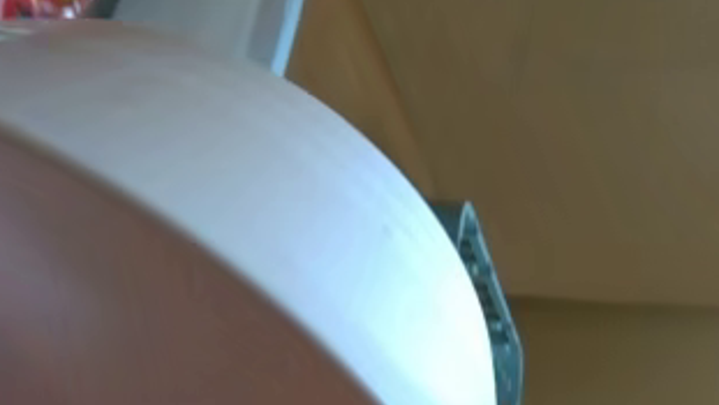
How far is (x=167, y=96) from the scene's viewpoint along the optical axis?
0.261 ft

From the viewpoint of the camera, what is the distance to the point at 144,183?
6.5cm

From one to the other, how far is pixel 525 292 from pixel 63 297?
3.774 feet

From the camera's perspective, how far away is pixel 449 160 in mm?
876

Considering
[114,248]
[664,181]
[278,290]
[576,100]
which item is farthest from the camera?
[664,181]

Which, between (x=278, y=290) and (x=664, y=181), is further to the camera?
(x=664, y=181)

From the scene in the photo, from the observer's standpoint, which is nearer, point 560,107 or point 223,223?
point 223,223

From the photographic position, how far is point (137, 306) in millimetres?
134

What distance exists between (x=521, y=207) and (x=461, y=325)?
2.927 ft

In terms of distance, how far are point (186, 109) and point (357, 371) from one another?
0.104 feet

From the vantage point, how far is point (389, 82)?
29.15 inches

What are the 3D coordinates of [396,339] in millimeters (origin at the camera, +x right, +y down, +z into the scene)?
(4, 13, 73)

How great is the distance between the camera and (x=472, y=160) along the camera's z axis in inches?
34.13

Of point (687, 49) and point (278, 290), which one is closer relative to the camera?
point (278, 290)

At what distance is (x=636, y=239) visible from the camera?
3.200 feet

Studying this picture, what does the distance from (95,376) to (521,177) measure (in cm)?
78.0

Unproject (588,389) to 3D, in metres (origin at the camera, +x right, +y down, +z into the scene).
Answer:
(0.385, 0.316, 1.216)

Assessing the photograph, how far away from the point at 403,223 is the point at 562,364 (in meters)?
1.239

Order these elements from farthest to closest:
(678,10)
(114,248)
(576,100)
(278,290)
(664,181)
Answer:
(664,181) > (576,100) > (678,10) > (114,248) > (278,290)

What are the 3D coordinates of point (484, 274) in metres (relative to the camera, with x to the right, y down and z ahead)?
(0.133, 0.076, 0.785)

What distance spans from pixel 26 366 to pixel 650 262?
39.82 inches

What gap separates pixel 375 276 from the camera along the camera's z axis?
77mm

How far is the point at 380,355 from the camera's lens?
70 millimetres
